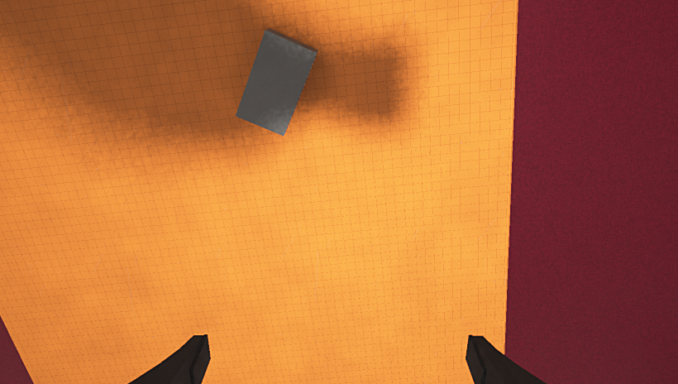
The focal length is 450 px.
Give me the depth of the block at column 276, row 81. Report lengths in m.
Maybe 0.360 metres.
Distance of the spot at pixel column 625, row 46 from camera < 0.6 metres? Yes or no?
No
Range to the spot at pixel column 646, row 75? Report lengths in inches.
That's 49.8 inches.
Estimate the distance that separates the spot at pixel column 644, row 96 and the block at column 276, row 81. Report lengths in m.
Approximately 1.333 metres.
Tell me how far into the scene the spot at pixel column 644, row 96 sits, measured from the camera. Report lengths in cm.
The camera is 128.7 centimetres from the spot at pixel column 644, row 96.
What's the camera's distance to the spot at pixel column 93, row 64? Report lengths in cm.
Somewhere near 38.1 centimetres.
